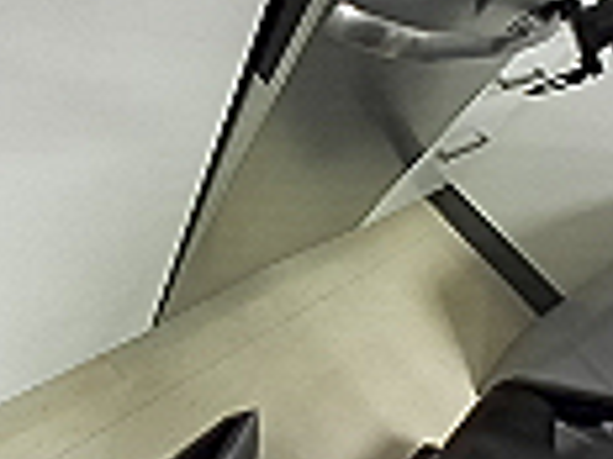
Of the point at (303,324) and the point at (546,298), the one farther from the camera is the point at (546,298).
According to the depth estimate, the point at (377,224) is 153 centimetres from the camera.
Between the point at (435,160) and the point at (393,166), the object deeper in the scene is the point at (435,160).
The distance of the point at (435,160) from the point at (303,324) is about 56 centimetres.
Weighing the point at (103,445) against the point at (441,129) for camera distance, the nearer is the point at (103,445).
